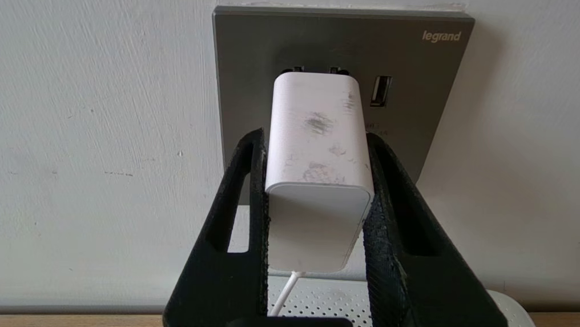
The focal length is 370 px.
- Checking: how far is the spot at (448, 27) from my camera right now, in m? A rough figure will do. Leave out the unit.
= 0.12
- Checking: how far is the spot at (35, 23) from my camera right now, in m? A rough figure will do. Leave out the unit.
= 0.12
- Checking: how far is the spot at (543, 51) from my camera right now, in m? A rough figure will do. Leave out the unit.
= 0.14
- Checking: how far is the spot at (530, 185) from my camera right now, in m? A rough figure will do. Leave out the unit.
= 0.18
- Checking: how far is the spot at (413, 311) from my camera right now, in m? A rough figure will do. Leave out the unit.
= 0.07
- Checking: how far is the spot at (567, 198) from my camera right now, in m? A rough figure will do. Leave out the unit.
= 0.19
